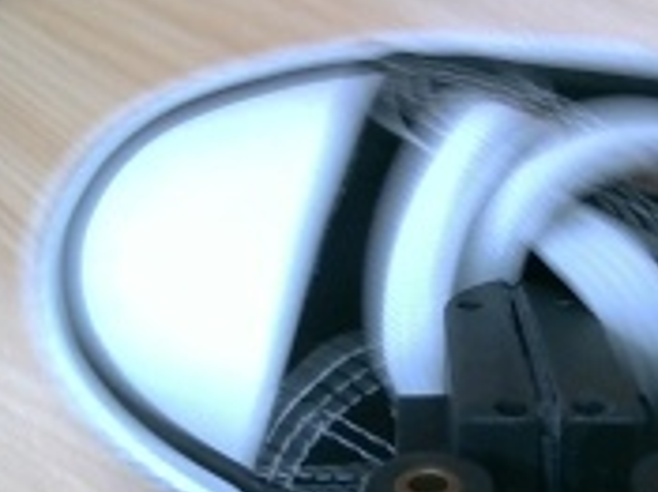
what is distance of point column 235, row 223 to the camera
(A) 16.4cm
(B) 4.8cm
(C) 10.9cm
(D) 7.3cm
Answer: A
distance from camera to point column 174, row 159?
(A) 17.2cm
(B) 10.4cm
Answer: A
Please verify whether the lens is less than 20cm from point column 509, row 430.
(A) No
(B) Yes
Answer: B
Estimate the real-world distance between point column 648, row 39 and point column 509, row 430.
(A) 2.8cm
(B) 10.7cm
(C) 5.5cm
(D) 1.5cm
Answer: B
